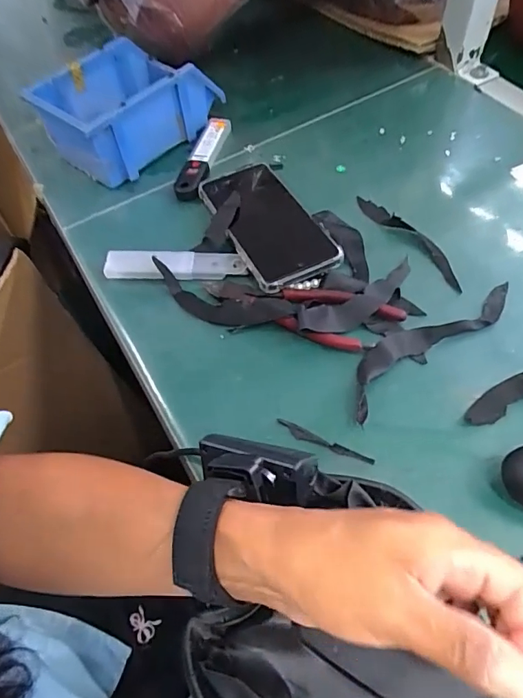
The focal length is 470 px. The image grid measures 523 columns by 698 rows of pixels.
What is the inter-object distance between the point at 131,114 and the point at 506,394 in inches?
16.75

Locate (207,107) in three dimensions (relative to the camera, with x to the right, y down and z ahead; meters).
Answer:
(-0.062, -0.277, 0.540)

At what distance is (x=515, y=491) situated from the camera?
0.989 ft

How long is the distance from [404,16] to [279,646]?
27.55 inches

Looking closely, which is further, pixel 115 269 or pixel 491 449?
pixel 115 269

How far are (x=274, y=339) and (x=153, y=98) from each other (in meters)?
0.289

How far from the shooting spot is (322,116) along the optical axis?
0.552 m

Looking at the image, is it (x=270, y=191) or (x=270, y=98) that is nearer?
(x=270, y=98)

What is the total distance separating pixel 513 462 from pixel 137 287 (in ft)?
1.092

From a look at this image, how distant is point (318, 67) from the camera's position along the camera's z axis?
61.6cm

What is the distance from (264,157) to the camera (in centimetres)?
50.9

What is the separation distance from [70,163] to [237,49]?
0.945 feet

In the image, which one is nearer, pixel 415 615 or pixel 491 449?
pixel 415 615

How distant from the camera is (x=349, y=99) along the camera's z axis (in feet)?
1.849

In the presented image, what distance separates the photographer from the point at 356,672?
0.795 ft

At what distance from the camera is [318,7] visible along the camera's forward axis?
68.5 centimetres

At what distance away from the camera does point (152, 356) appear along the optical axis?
403 mm

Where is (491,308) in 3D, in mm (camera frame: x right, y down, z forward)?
(192, -34, 393)

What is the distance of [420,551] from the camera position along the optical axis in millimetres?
193

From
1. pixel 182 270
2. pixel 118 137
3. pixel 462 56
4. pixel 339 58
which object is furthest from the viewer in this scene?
pixel 339 58

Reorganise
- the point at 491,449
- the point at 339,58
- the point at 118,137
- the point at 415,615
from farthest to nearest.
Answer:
the point at 339,58, the point at 118,137, the point at 491,449, the point at 415,615

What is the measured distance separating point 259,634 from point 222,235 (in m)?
0.324

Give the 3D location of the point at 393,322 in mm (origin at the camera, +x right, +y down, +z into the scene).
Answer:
(109, -22, 389)
